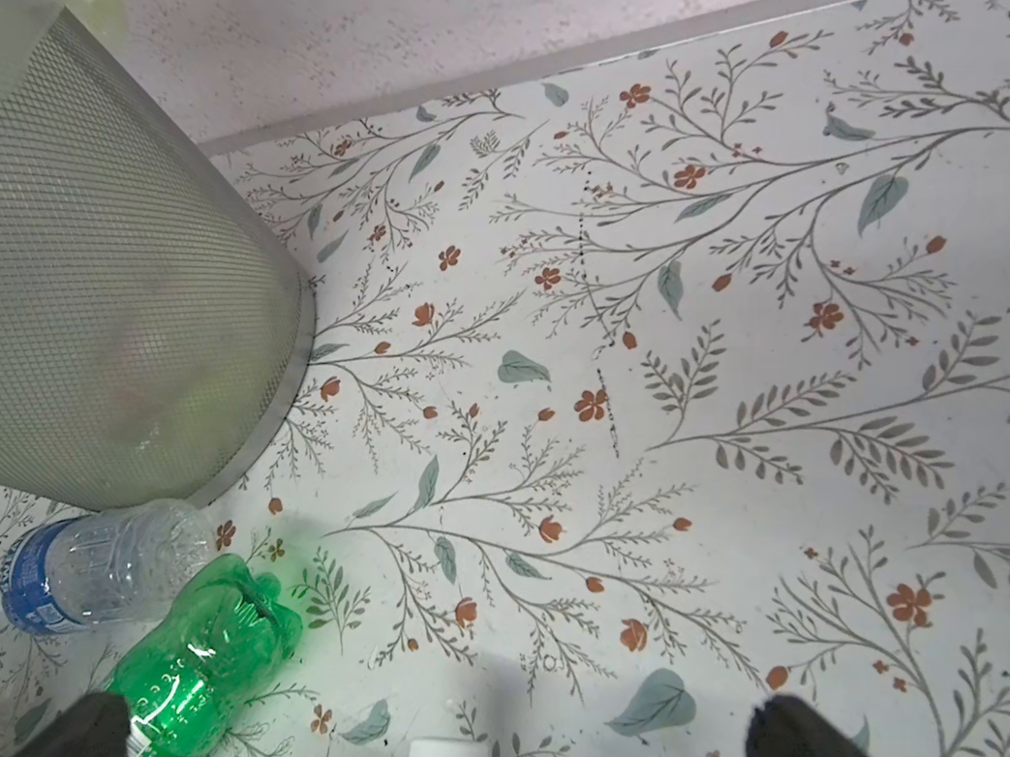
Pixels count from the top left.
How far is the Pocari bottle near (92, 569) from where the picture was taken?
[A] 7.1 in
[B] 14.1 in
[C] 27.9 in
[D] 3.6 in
B
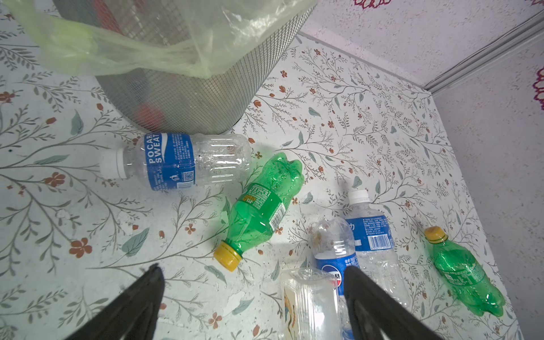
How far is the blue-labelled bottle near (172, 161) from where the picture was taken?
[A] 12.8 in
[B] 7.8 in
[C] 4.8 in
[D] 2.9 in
B
